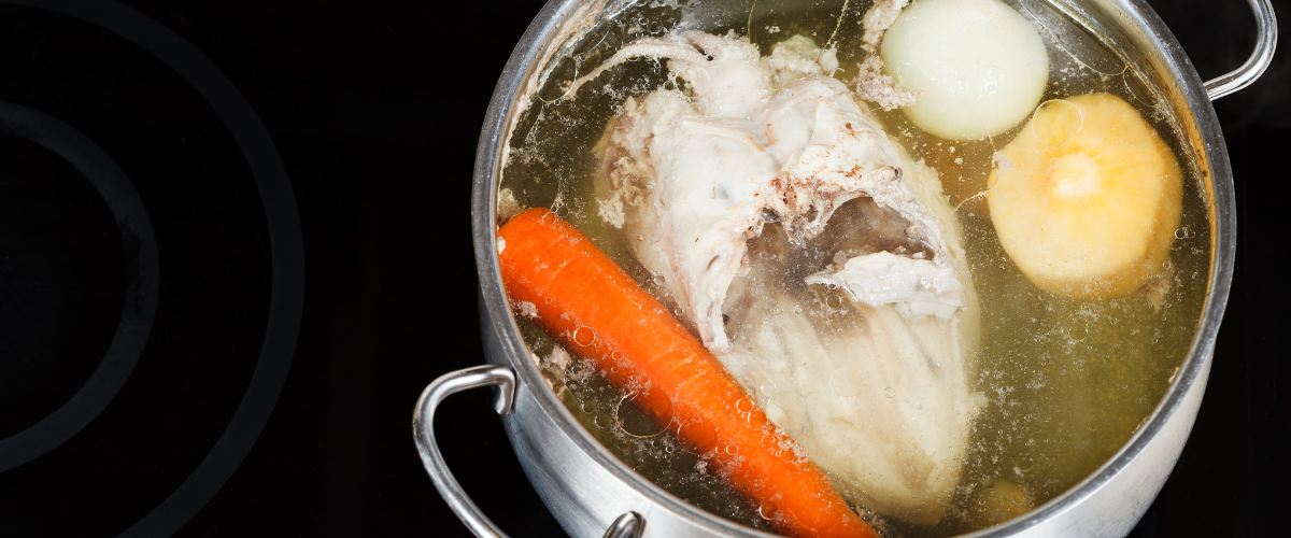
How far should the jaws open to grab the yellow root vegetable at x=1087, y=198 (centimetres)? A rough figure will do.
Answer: Approx. 6 centimetres
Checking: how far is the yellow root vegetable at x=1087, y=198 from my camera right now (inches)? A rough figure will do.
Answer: Approx. 13 inches
